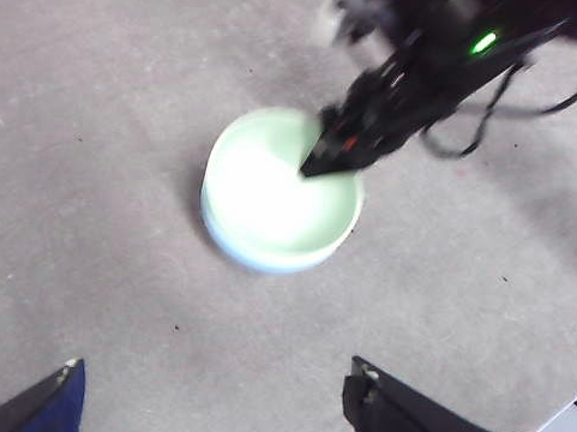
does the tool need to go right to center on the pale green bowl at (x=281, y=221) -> yes
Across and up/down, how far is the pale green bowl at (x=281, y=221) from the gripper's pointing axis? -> 0.060 meters right and 0.065 meters down
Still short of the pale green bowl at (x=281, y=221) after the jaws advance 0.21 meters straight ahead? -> yes
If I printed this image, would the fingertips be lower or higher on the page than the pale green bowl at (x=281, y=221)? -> lower
